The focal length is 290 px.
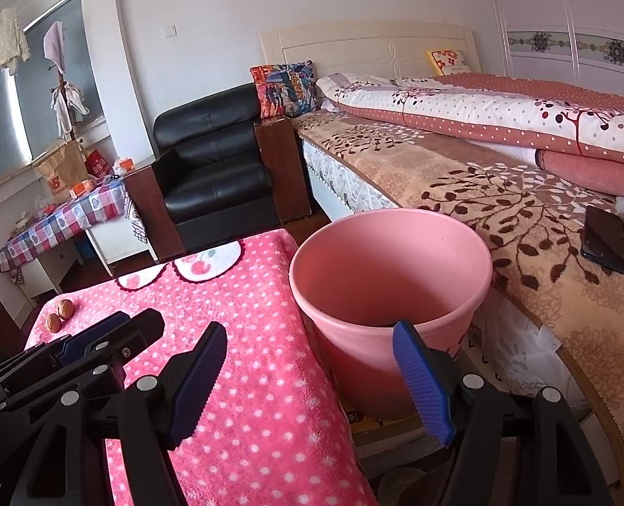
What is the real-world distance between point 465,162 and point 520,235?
0.272m

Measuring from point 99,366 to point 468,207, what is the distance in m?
0.467

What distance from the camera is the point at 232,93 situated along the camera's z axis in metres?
1.638

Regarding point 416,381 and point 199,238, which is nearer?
point 416,381

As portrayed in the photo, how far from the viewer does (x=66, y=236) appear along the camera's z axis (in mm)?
1286

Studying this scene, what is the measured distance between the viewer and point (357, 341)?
24.7 centimetres

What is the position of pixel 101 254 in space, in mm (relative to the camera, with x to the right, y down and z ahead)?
(-1287, 11, 1452)

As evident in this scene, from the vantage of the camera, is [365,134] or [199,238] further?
[199,238]

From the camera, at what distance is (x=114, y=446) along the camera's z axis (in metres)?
0.189

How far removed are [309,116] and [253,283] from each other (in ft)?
4.742

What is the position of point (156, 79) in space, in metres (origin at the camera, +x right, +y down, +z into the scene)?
(-1.093, -1.219, 1.571)

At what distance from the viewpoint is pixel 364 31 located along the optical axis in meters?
1.603

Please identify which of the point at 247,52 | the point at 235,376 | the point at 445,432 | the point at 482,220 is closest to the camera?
the point at 445,432

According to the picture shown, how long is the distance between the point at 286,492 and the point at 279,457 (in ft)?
0.100

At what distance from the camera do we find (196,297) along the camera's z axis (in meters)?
0.374

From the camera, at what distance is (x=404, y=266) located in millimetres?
420

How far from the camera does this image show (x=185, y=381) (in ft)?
0.243

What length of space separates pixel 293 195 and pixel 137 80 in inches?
58.27

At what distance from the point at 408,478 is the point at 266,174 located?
1.344m

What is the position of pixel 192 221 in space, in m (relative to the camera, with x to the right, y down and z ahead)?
(-0.619, -0.161, 1.416)

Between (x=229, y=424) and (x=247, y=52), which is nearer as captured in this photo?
(x=229, y=424)

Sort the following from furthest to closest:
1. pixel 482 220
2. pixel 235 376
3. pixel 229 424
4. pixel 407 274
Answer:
1. pixel 407 274
2. pixel 482 220
3. pixel 235 376
4. pixel 229 424

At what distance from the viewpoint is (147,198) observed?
4.303 ft
